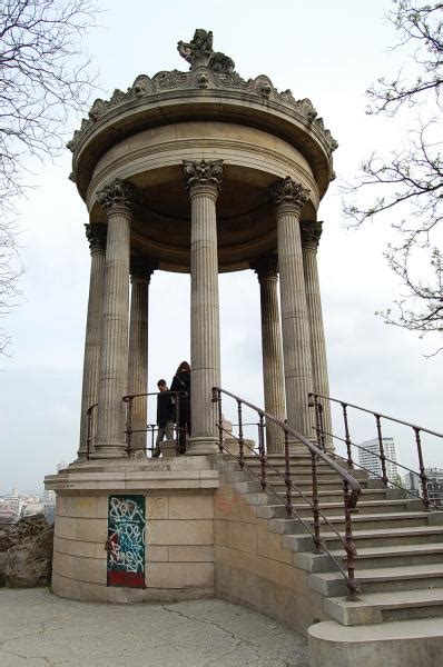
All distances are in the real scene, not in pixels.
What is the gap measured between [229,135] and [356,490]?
945cm

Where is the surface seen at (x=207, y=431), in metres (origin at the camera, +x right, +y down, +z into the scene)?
(-0.28, 1.98, 10.57)

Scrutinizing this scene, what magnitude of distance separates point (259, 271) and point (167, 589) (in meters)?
11.1

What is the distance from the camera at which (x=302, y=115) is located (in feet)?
43.2

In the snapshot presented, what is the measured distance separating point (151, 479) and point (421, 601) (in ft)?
17.1

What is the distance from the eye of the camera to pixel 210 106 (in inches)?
479

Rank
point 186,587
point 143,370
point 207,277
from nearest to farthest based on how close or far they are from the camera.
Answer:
point 186,587
point 207,277
point 143,370

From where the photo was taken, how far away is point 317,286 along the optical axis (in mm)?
14969

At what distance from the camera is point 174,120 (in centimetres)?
1248

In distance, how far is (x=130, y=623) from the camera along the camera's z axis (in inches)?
304

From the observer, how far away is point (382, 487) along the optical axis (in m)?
10.1

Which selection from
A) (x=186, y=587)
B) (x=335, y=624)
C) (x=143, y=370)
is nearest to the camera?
(x=335, y=624)

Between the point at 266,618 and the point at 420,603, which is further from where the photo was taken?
the point at 266,618

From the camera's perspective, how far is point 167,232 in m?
17.4

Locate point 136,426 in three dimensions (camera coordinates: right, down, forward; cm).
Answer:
(-258, 282, 1589)

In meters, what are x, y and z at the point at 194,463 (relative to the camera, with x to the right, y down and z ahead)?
(-0.51, 2.41, 9.73)

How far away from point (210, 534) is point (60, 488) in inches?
133

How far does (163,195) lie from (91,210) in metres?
2.36

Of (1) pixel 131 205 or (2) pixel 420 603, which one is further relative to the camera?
(1) pixel 131 205

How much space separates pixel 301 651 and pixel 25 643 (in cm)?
362

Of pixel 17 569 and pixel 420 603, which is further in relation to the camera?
pixel 17 569

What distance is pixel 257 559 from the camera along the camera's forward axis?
7.83m

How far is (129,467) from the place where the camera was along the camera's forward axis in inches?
392
